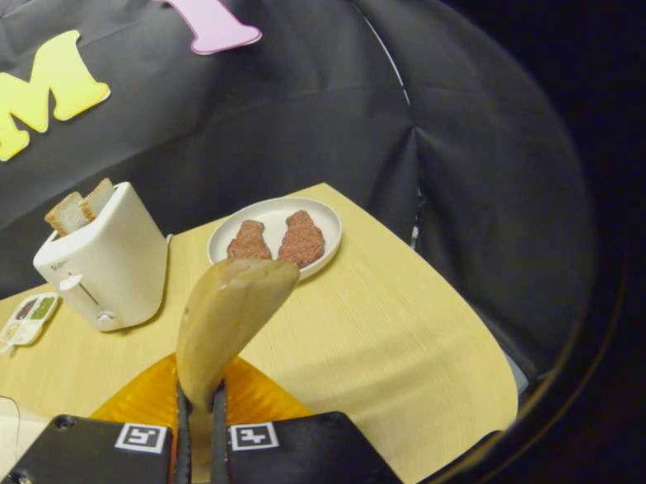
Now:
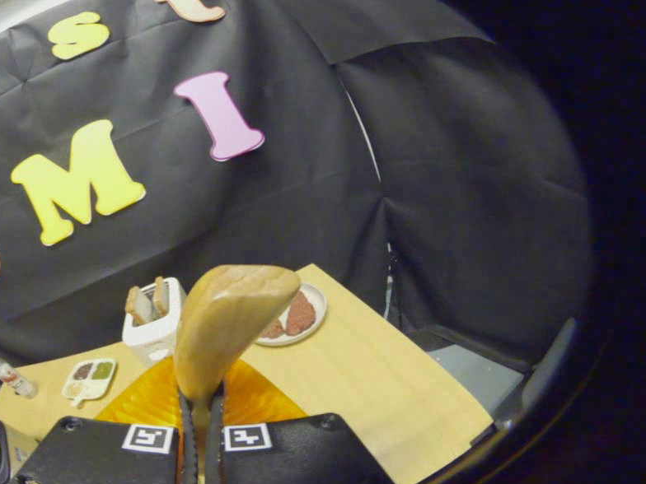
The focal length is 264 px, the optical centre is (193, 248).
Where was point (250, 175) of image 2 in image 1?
[244, 76]
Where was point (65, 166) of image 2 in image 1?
[26, 78]
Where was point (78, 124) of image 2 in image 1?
[45, 39]
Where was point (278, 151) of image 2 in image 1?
[279, 54]
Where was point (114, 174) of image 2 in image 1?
[76, 78]
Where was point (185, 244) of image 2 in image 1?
[158, 149]
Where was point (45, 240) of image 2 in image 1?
[1, 155]
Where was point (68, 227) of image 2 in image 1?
[25, 138]
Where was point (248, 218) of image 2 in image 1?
[239, 122]
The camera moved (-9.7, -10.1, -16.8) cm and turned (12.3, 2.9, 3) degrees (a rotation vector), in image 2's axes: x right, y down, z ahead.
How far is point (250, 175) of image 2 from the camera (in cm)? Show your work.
In image 1: (244, 76)
Lens distortion: too large to triangulate
Depth ≈ 69.3 cm
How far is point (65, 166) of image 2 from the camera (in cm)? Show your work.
In image 1: (26, 78)
Lens distortion: too large to triangulate
Depth ≈ 65.5 cm
